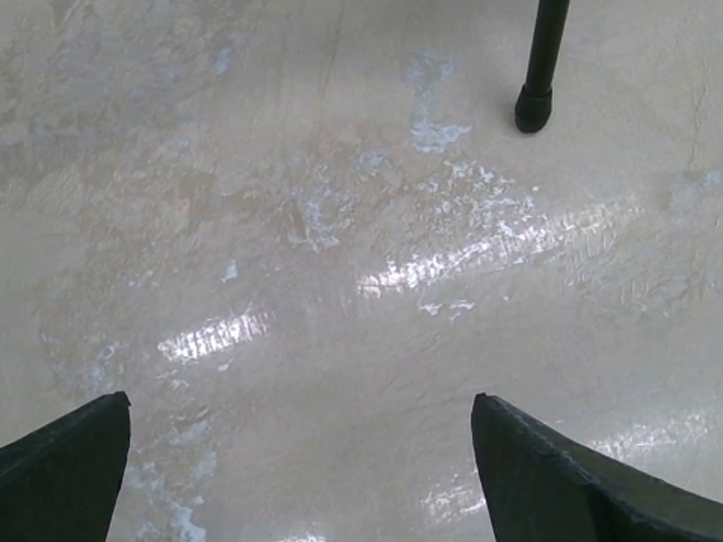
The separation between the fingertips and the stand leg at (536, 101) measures 230 mm.
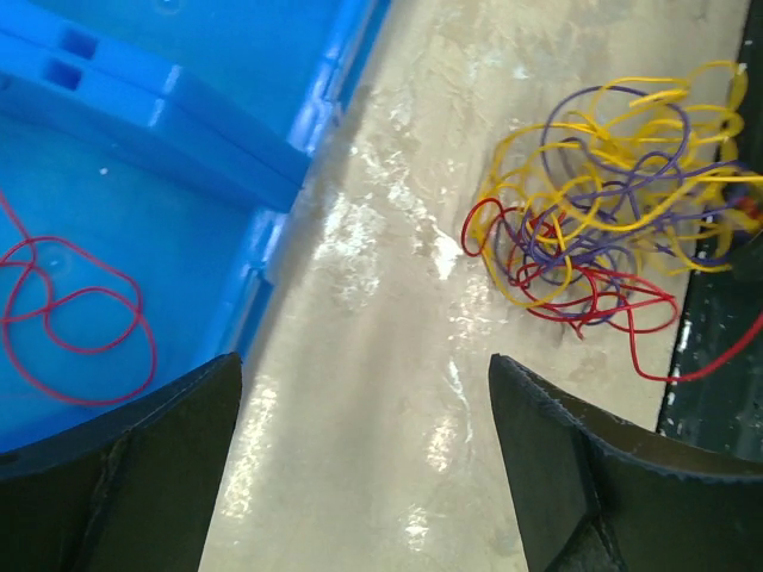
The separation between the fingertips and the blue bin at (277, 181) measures 85 mm.
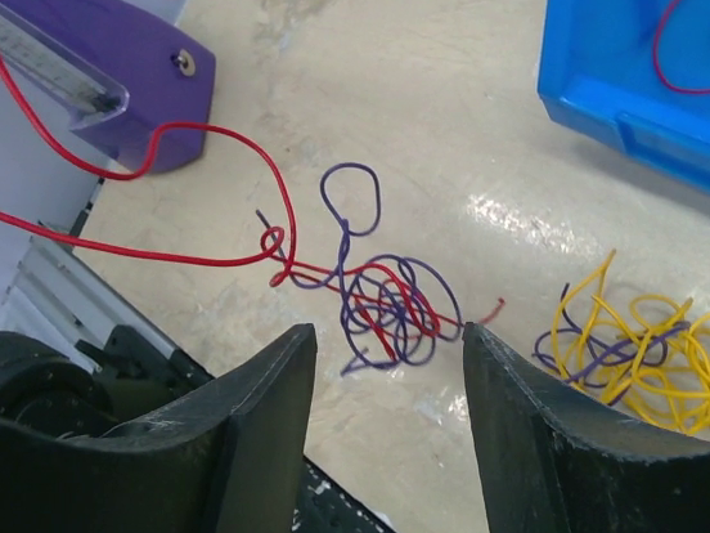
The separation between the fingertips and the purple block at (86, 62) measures 338 mm.
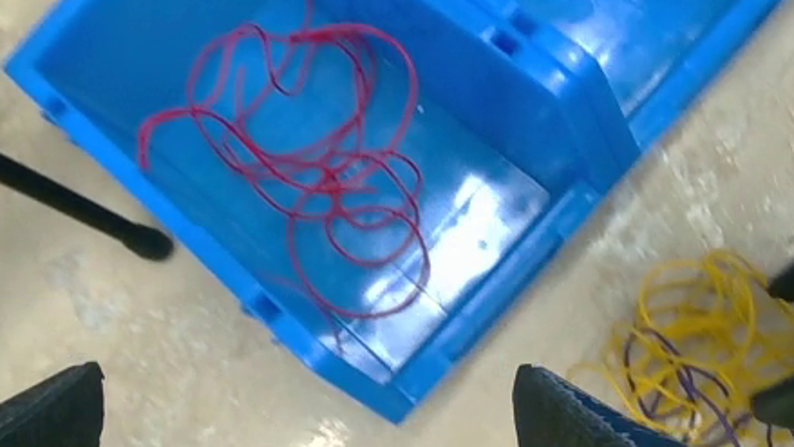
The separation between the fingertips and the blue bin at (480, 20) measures 189 mm.
